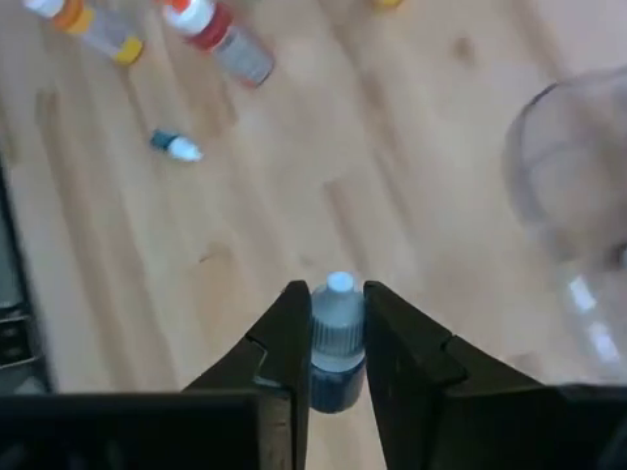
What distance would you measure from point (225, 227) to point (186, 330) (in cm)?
9.4

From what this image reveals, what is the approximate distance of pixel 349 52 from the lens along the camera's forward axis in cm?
31.7

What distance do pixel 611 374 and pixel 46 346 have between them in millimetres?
466

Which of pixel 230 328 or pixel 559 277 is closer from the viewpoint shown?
pixel 559 277

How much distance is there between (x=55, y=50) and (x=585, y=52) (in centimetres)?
47.1

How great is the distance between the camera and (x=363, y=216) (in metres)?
0.31

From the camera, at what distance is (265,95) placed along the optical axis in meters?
0.34

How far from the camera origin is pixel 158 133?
1.158 feet

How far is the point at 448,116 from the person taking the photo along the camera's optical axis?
290 millimetres

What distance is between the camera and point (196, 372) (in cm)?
34.9

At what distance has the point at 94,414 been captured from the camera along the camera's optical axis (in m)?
0.03

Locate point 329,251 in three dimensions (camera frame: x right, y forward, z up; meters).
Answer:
(0.012, 0.315, -0.012)

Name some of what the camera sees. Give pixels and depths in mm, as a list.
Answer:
- small food coloring bottle (333, 350): 99 mm

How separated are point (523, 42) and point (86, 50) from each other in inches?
15.35

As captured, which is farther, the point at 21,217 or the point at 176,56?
the point at 21,217

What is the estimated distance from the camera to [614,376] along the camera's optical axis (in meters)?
0.25

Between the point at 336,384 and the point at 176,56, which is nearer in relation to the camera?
the point at 336,384

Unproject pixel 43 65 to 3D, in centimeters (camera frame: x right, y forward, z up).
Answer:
(-28.2, 43.1, 17.7)
